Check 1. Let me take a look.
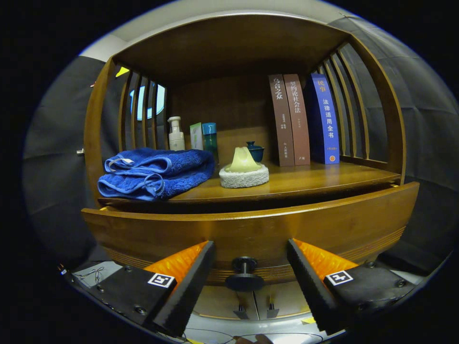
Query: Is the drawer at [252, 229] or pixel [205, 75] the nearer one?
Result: drawer at [252, 229]
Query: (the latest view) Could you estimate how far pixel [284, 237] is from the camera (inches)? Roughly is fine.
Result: 5
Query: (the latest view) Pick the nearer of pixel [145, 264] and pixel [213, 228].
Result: pixel [213, 228]
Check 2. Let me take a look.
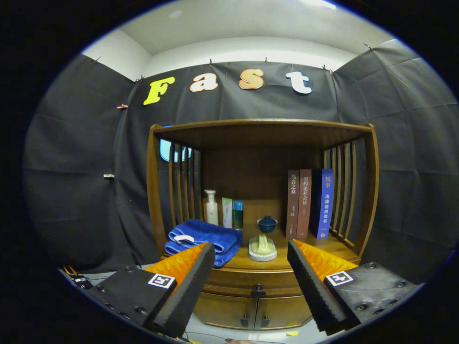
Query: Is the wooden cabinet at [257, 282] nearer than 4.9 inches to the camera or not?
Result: No
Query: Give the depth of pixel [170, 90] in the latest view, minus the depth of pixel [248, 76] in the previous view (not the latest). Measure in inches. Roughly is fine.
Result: 28
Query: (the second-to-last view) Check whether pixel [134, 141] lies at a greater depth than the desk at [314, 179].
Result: Yes
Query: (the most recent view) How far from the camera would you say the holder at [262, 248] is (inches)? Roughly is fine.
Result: 13
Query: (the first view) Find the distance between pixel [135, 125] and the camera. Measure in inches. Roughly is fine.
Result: 13
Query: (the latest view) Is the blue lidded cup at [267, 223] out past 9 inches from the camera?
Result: Yes
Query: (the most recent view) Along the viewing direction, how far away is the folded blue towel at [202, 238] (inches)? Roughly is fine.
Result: 15
